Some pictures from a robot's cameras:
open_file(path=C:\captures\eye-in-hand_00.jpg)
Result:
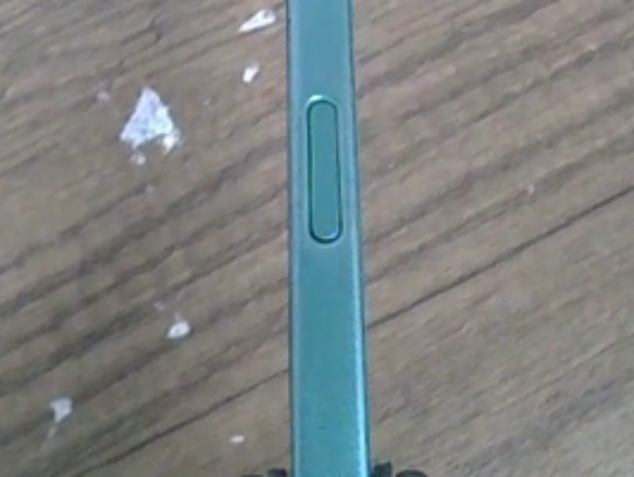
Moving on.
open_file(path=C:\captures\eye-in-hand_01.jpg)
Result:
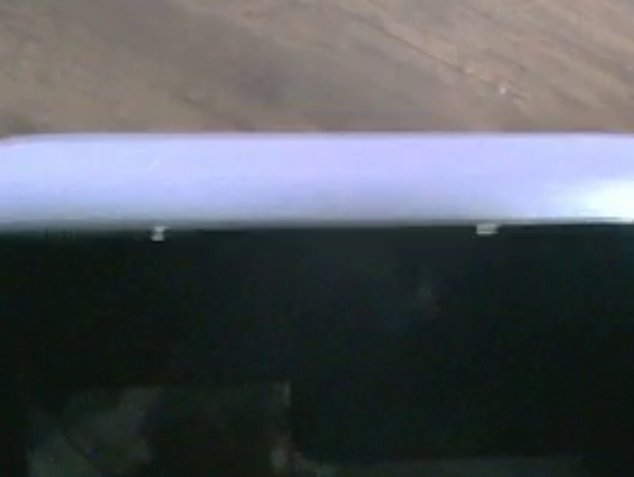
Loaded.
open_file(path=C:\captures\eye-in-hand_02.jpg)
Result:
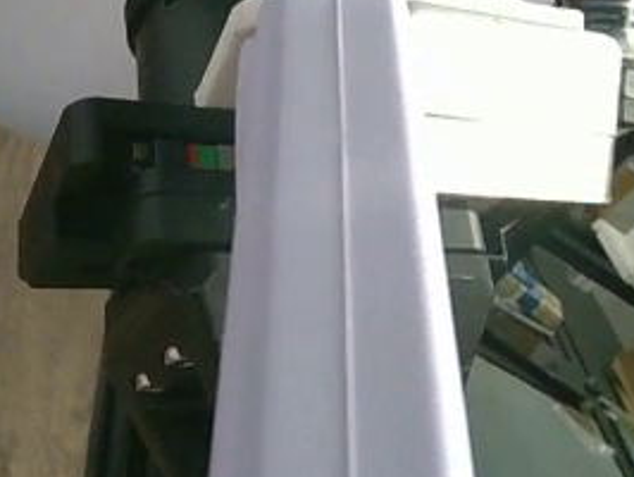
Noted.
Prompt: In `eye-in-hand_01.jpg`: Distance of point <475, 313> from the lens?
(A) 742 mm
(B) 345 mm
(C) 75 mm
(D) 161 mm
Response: C

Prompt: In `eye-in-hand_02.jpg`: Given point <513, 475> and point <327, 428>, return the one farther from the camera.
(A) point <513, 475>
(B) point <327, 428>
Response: A

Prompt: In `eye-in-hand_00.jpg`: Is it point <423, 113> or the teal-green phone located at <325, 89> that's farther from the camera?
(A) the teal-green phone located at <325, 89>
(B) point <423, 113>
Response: B

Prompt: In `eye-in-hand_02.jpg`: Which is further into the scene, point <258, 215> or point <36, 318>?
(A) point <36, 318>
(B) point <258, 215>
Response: A

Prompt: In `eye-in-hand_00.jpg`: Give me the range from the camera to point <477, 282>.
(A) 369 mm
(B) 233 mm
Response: B

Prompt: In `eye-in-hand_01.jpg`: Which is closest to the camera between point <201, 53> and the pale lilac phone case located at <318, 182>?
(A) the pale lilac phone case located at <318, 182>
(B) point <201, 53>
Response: A

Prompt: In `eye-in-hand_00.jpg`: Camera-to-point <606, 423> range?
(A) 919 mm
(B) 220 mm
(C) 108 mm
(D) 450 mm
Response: B

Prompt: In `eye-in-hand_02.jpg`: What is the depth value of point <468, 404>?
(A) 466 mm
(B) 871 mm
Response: B

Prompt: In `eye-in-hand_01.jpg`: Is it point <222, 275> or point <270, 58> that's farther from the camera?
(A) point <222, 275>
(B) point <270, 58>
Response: B

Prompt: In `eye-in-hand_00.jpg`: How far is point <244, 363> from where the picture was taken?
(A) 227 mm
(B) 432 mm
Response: A

